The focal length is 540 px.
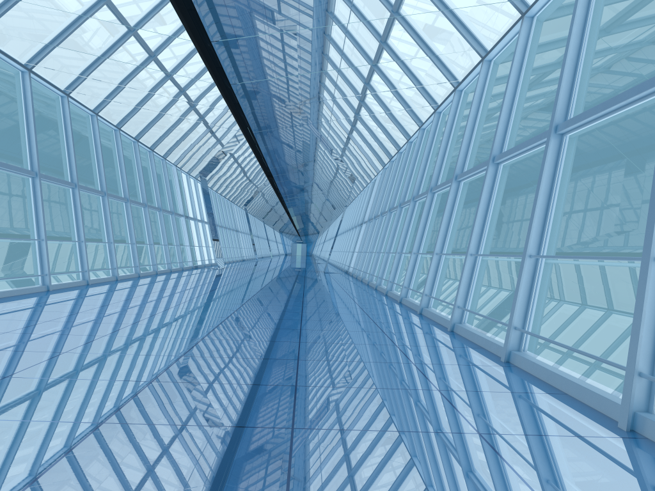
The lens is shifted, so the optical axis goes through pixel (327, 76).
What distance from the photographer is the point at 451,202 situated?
9.37m

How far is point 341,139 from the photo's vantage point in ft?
51.1

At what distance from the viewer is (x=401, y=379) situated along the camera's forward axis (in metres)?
4.14

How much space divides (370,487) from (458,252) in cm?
2054

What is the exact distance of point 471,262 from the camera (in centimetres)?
716

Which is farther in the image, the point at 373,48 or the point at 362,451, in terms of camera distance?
the point at 373,48

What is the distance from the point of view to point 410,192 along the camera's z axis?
24555 millimetres

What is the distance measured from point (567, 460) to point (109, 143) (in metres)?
34.9

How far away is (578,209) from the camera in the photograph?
31690 mm

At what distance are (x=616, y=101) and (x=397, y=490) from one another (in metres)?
3.53

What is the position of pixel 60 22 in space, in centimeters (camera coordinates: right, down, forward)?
(-389, -80, 789)

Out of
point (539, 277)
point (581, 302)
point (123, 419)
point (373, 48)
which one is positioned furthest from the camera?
point (539, 277)

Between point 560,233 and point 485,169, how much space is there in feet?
81.6

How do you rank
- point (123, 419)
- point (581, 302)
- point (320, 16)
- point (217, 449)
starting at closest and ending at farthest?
point (217, 449), point (123, 419), point (320, 16), point (581, 302)

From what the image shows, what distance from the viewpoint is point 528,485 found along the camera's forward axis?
7.49 feet

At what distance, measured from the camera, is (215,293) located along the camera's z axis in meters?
11.4

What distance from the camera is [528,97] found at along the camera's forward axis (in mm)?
34149

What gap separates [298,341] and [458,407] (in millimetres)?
2619

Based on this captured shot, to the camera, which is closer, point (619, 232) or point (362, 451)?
point (362, 451)

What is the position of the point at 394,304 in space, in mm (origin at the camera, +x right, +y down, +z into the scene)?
(1263, 4306, 10231)

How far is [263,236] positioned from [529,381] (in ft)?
197

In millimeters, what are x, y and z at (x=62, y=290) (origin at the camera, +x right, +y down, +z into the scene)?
(-5225, 4215, 10673)

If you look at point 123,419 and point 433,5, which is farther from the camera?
point 433,5
